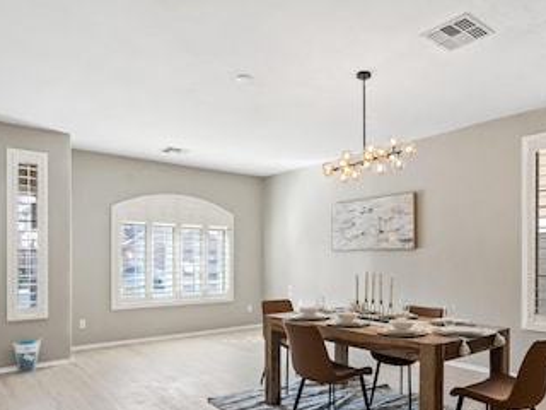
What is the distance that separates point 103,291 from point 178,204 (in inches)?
67.8

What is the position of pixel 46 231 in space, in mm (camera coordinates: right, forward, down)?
(-2553, 5653, 355)

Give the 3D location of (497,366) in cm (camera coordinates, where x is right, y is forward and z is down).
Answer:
(160, 291, 115)

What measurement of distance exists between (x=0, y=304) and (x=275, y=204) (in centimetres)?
432

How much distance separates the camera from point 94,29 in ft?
10.9

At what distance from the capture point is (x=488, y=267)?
4.56 meters

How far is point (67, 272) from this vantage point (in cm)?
574

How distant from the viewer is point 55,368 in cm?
530

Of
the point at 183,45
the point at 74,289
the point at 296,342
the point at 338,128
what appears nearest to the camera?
the point at 296,342

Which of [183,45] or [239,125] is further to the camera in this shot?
[239,125]

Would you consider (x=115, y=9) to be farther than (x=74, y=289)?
No

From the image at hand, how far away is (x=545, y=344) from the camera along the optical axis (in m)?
2.14

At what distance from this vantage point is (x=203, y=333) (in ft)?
24.3

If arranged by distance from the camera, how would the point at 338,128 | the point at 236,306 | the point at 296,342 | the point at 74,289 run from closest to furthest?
the point at 296,342, the point at 338,128, the point at 74,289, the point at 236,306

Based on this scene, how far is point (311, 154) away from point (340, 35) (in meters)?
3.46

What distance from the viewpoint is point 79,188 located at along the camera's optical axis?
678cm

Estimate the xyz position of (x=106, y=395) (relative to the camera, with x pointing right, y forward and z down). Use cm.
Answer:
(-150, 419, 176)

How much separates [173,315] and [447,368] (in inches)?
171

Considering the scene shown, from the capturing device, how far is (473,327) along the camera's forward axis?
2981 millimetres

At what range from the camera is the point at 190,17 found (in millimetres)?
3111

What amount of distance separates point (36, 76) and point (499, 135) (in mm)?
4318

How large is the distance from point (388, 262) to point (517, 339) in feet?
6.61

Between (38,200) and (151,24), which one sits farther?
(38,200)
